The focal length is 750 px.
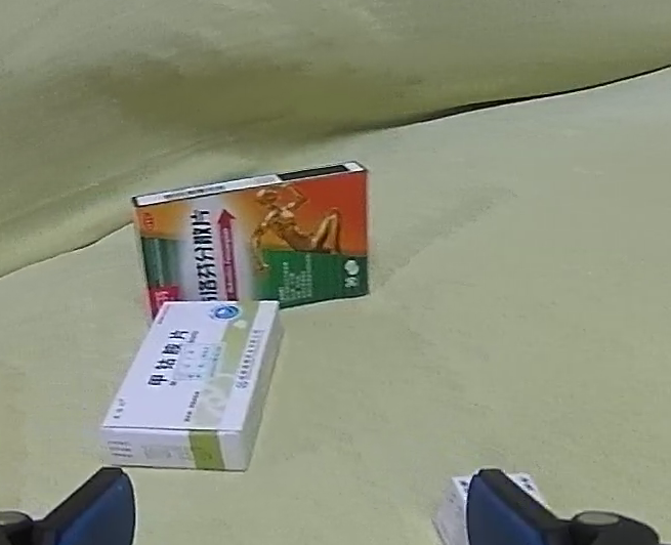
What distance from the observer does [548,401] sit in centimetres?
36.5

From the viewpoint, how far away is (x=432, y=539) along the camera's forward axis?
30.9cm

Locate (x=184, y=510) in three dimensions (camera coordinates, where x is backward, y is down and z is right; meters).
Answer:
(-0.332, 0.109, -0.068)

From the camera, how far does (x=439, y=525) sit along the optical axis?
0.313 m

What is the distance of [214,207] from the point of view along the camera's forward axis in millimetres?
441

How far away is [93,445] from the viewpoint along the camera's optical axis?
1.249ft

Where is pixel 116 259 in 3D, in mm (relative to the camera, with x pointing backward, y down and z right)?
(-565, -10, -167)

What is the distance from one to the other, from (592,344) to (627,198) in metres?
0.155

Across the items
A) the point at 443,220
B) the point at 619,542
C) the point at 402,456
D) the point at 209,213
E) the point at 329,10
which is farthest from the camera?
the point at 329,10

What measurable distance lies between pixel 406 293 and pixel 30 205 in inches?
12.58

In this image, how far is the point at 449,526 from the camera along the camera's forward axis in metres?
0.309

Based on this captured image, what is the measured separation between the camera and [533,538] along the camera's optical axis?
101 millimetres

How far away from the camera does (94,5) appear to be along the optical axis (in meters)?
0.542

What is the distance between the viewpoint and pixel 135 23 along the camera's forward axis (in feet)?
1.820

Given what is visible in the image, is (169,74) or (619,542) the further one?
(169,74)

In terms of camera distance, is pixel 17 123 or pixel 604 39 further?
pixel 604 39

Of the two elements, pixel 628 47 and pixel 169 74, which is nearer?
pixel 169 74

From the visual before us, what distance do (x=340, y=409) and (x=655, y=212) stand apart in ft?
0.830

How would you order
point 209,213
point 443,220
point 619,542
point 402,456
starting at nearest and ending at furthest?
point 619,542 → point 402,456 → point 209,213 → point 443,220

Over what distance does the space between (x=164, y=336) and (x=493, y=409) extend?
0.599 ft

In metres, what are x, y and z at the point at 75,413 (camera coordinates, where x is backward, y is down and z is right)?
(-0.407, 0.079, -0.146)

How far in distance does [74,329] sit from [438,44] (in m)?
0.382

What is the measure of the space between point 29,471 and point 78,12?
1.154 feet
